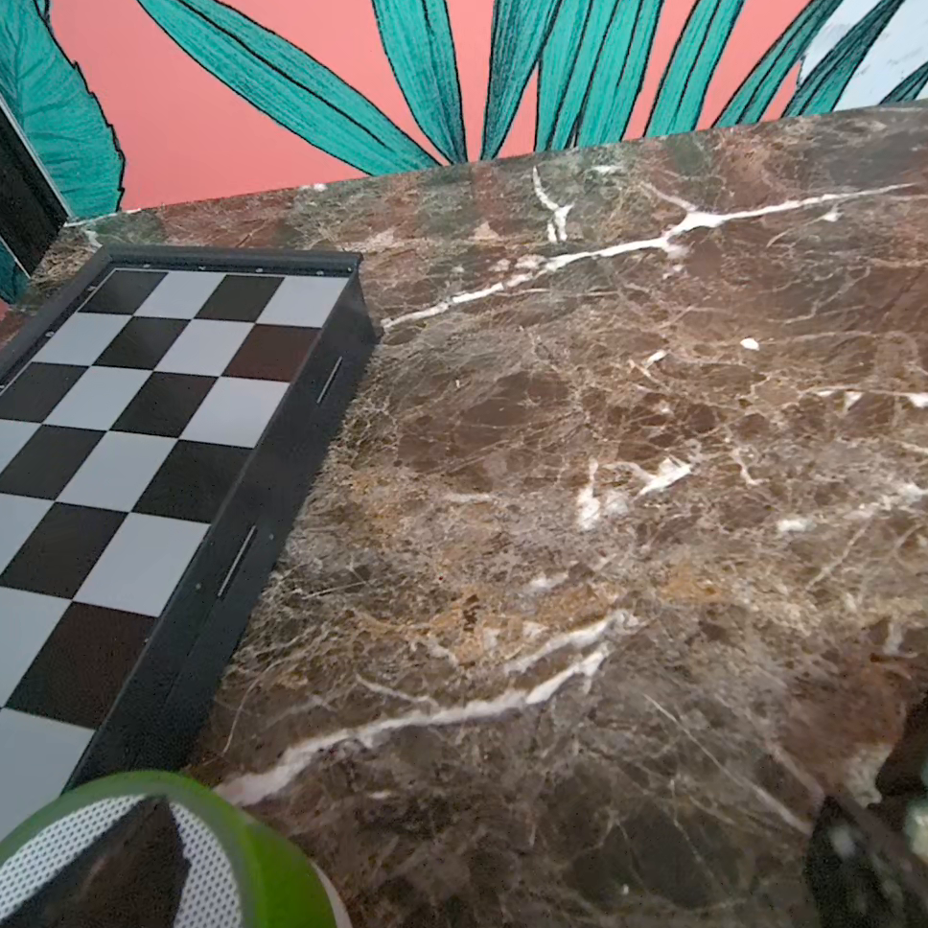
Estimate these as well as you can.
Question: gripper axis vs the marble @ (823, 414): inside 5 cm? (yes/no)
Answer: no

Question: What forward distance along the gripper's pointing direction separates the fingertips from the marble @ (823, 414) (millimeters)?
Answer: 150 mm

